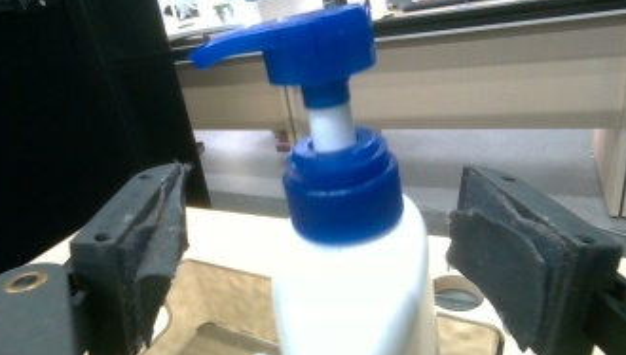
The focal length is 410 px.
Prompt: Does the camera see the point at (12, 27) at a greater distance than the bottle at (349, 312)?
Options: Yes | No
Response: Yes

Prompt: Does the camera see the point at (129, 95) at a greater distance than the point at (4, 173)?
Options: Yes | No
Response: Yes

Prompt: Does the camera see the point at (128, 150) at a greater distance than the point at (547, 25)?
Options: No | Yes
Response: Yes

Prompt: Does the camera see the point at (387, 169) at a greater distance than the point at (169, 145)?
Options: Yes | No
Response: No

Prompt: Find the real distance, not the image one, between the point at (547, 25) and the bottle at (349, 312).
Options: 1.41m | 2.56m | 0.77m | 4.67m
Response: 1.41m

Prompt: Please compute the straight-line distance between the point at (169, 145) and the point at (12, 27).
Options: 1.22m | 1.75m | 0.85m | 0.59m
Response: 0.59m

